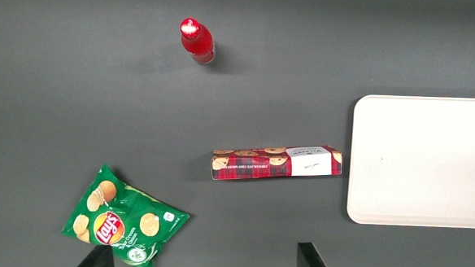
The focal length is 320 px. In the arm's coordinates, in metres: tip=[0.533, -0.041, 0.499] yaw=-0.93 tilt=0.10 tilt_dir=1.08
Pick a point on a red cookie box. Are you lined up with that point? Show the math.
Red cookie box: at (276, 162)
Where the gripper would land: (227, 153)
Offset right in the picture: about 0.086 m
Offset up in the picture: about -0.012 m
Picture right, in the arm's axes = (cos(yaw), sin(yaw)) = (cos(-0.93), sin(-0.93)) = (0.598, -0.802)
Picture up, in the arm's axes = (-sin(yaw), cos(yaw)) = (0.802, 0.598)
Move = offset right * picture right + offset up * picture up = 0.086 * (0.598, -0.802) + (-0.012) * (0.802, 0.598) = (0.042, -0.076) m
Goal = tip + move = (0.533, -0.041) + (0.042, -0.076) = (0.575, -0.117) m
Distance to move = sqrt(0.042^2 + (-0.076)^2) = 0.087 m
Lined up (within 0.02 m)? 0.087 >= 0.02, so no
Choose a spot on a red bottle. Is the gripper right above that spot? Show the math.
Red bottle: at (197, 41)
Where the gripper would land: (227, 153)
Offset right in the picture: about -0.039 m
Offset up in the picture: about 0.177 m
Picture right, in the arm's axes = (cos(yaw), sin(yaw)) = (cos(-0.93), sin(-0.93)) = (0.598, -0.802)
Picture up, in the arm's axes = (-sin(yaw), cos(yaw)) = (0.802, 0.598)
Move = offset right * picture right + offset up * picture up = -0.039 * (0.598, -0.802) + 0.177 * (0.802, 0.598) = (0.119, 0.137) m
Goal = tip + move = (0.533, -0.041) + (0.119, 0.137) = (0.652, 0.096) m
Distance to move = sqrt(0.119^2 + 0.137^2) = 0.181 m
Lined up (within 0.02 m)? 0.181 >= 0.02, so no
